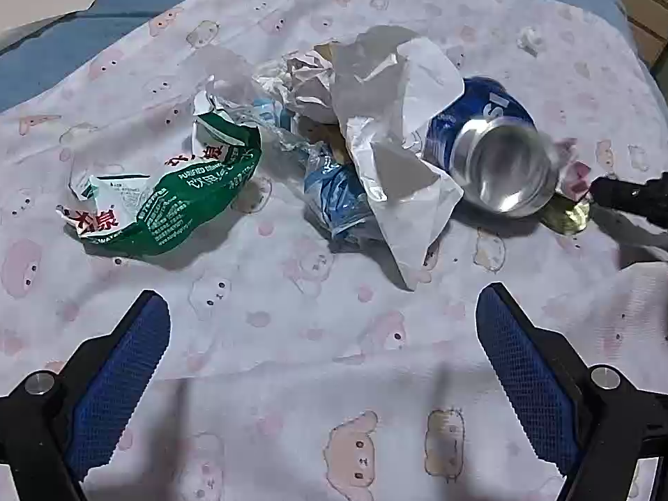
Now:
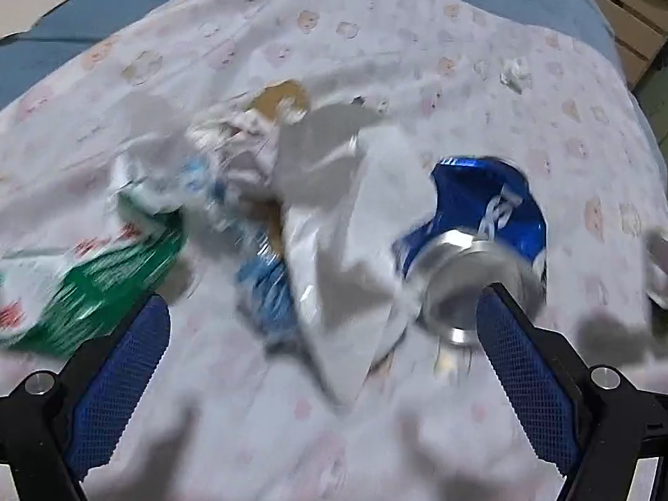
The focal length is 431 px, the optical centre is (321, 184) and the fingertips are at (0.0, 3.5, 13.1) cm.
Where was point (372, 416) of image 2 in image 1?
[424, 298]
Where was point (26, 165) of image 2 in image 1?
[103, 113]
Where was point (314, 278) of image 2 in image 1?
[374, 172]
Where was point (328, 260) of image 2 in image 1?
[385, 153]
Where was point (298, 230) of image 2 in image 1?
[359, 134]
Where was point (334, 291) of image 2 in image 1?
[392, 180]
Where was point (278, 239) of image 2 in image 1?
[340, 149]
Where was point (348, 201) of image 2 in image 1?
[398, 103]
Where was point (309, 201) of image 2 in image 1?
[364, 111]
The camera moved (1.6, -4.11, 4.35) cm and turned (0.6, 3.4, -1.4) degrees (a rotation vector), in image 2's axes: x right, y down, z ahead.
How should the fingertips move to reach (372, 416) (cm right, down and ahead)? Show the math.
Same point in image 1: (424, 298)
Lens distortion: too large to triangulate
Estimated depth ~ 17.1 cm
Right of the camera ~ 2.3 cm
Down from the camera ~ 10.4 cm
From the fingertips = (right, down, depth) - fingertips = (2.3, 10.4, 17.1) - (0.0, 3.5, 13.1) = (2.3, 6.9, 4.0) cm
Is that point where the fingertips would close? no
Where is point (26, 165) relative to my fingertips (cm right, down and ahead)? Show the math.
Same point in image 1: (103, 113)
Lens distortion: too large to triangulate
Estimated depth ~ 22.8 cm
Right of the camera ~ -18.9 cm
Down from the camera ~ -1.2 cm
From the fingertips = (right, down, depth) - fingertips = (-18.9, -1.2, 22.8) - (0.0, 3.5, 13.1) = (-18.9, -4.7, 9.7) cm
Is that point where the fingertips would close? no
